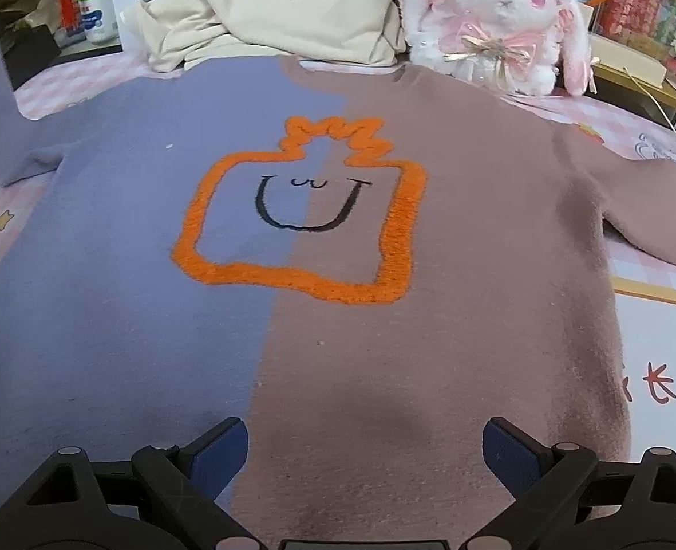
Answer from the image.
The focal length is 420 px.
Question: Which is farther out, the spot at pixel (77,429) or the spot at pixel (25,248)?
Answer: The spot at pixel (25,248)

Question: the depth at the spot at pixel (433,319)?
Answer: 206 mm

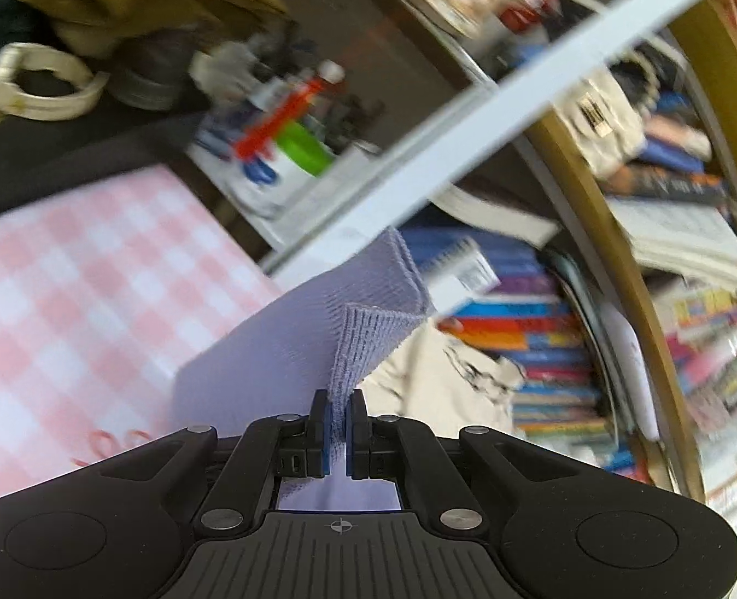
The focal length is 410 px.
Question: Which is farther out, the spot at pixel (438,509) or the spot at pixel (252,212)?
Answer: The spot at pixel (252,212)

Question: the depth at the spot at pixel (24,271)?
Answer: 190 mm

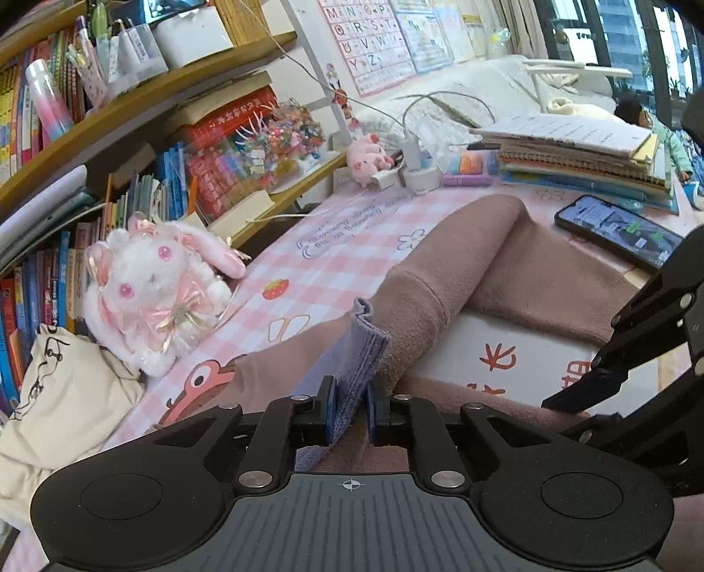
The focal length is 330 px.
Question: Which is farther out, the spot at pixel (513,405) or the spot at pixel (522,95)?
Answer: The spot at pixel (522,95)

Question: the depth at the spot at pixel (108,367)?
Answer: 324 mm

